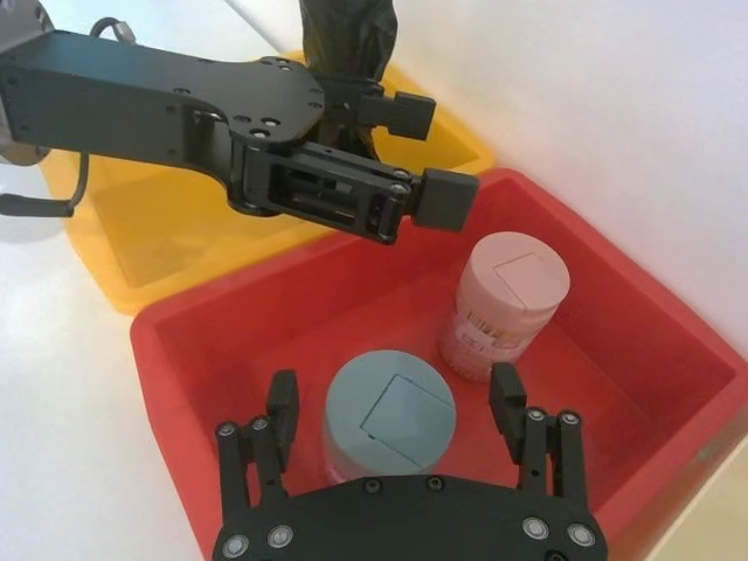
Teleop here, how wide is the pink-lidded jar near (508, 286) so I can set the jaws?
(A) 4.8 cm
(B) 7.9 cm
(A)
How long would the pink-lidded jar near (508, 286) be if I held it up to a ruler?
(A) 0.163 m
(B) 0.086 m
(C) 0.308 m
(B)
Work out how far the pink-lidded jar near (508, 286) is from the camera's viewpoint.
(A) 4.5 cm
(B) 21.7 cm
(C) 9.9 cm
(B)
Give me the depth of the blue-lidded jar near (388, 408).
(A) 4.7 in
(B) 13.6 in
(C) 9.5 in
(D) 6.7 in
(D)
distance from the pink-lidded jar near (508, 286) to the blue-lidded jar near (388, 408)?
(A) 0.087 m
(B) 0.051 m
(A)
